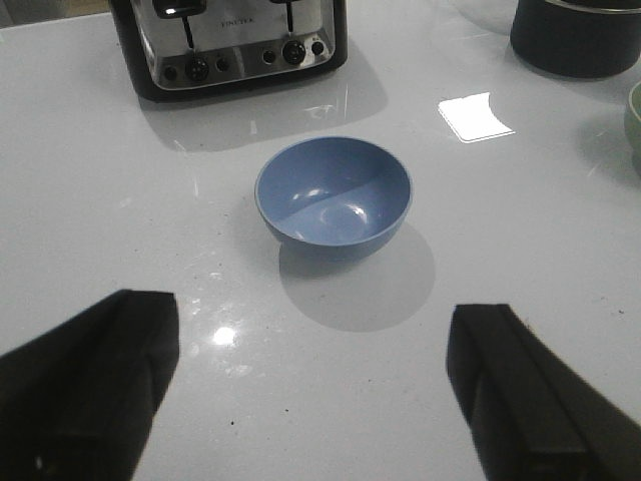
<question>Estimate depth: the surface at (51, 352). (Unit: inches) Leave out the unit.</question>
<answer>3.2</answer>
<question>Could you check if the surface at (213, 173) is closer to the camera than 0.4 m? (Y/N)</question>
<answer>N</answer>
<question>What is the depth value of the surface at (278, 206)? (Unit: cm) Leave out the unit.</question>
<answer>45.3</answer>
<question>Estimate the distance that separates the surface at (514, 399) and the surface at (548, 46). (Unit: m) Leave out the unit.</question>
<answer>0.627</answer>
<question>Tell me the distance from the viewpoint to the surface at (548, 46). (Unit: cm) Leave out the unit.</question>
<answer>60.4</answer>
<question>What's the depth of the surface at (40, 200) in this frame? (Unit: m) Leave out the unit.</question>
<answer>0.503</answer>
